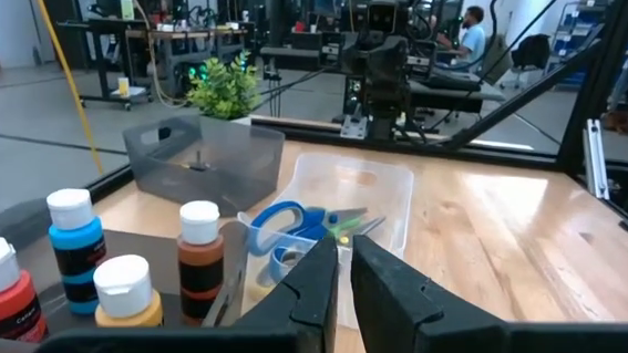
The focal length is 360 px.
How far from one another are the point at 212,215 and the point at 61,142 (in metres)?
3.495

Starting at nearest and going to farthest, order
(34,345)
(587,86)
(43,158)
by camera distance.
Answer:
(34,345) → (587,86) → (43,158)

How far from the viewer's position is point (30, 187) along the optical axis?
2294 mm

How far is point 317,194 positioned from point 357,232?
127 millimetres

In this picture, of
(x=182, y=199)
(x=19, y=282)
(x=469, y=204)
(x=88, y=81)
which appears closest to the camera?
(x=19, y=282)

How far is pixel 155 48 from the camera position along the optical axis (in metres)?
4.540

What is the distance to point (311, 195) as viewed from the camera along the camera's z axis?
52.4 cm

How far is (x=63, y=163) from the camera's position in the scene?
267.0 centimetres

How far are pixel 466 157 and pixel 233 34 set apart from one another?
4657mm

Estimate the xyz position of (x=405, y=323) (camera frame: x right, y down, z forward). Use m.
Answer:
(0.016, 0.026, 0.063)

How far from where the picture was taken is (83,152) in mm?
2901

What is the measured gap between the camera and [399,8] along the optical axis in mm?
549

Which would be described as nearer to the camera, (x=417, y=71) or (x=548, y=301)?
(x=548, y=301)

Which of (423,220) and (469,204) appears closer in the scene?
(423,220)

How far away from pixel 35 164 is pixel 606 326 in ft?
10.929

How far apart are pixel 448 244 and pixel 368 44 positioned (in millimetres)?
324

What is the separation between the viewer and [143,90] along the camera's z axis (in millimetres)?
4287

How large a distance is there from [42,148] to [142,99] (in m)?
1.657

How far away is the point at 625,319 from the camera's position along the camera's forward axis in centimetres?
32.9

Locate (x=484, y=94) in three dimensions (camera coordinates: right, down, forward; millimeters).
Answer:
(513, -246, 1089)

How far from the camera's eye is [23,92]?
14.672 feet

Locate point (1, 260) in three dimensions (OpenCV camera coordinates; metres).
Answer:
(-0.174, 0.047, 0.194)
